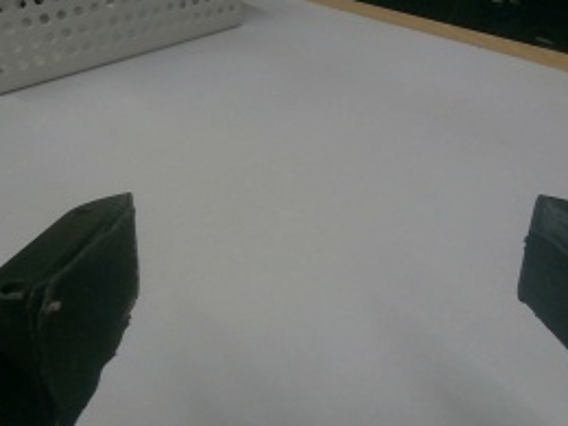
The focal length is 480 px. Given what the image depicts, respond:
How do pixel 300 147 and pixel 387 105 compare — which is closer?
pixel 300 147

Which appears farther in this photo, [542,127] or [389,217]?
[542,127]

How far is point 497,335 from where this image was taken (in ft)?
0.681

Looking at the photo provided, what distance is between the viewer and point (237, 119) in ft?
1.182

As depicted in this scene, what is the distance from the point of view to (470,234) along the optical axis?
0.256 metres

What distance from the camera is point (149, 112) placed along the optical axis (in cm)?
37.3

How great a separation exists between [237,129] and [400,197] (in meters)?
0.134

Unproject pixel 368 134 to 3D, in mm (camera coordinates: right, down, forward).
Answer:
(60, -56, 337)

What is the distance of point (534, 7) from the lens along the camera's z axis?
1.503 metres

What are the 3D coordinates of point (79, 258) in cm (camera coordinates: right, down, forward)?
(-3.1, 0.7, 7.2)

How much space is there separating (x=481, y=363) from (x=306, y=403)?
7.4 cm

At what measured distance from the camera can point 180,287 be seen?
0.768ft

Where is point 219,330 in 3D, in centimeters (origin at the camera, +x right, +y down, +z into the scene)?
(-2.9, 5.3, 21.4)

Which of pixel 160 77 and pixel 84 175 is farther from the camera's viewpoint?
pixel 160 77

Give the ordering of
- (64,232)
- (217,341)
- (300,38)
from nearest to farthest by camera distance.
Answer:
(64,232) < (217,341) < (300,38)

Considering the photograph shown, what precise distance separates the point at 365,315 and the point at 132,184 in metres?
0.170

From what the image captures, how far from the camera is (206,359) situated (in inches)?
8.01

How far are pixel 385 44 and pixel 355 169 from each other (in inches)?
8.64

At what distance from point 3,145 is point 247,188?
0.639 feet

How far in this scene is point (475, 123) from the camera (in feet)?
1.131

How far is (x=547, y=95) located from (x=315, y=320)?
0.288m

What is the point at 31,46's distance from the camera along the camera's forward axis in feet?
1.317

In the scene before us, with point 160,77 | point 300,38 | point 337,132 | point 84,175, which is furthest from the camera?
point 300,38
